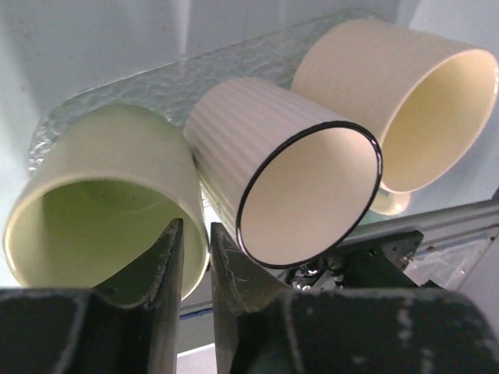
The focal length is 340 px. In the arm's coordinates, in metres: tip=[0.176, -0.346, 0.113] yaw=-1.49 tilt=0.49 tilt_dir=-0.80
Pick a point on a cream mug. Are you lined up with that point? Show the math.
Cream mug: at (407, 81)
Going straight down, the gripper lands at: (196, 230)
Offset right in the picture: about 0.124 m
Offset up in the picture: about 0.050 m
Picture right, in the arm's axes = (cos(yaw), sin(yaw)) = (cos(-1.49), sin(-1.49)) = (0.081, -0.997)
Picture up, in the arm's axes = (-sin(yaw), cos(yaw)) = (0.997, 0.081)
Move = offset right * picture right + offset up * picture up = 0.124 * (0.081, -0.997) + 0.050 * (0.997, 0.081) = (0.060, -0.120) m
Goal = tip + move = (0.176, -0.346) + (0.060, -0.120) = (0.236, -0.466) m
Length of the move = sqrt(0.060^2 + (-0.120)^2) = 0.134 m
Lined up (within 0.02 m)? 0.134 >= 0.02, so no
